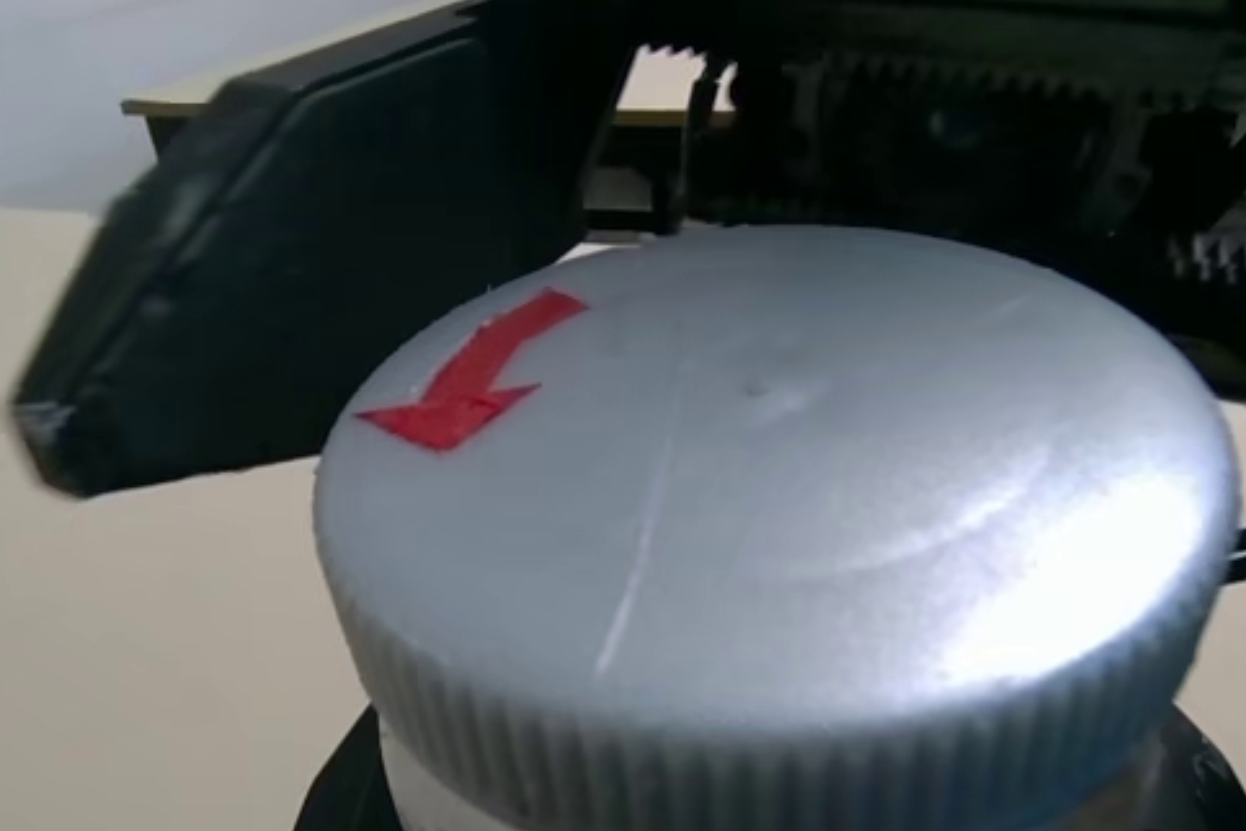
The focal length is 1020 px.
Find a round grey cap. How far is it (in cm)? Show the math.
Location: (782, 550)
Edges: (321, 552), (1226, 552)
Span in pixels = 1226 - 321 = 905 px
Physical span ≈ 5.7 cm
Distance = focal length · physical span / span in pixels = 1020 · 5.7 / 905 = 6.4 cm
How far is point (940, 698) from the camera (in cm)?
5.3
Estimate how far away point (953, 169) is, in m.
0.120
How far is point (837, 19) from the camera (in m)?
0.116
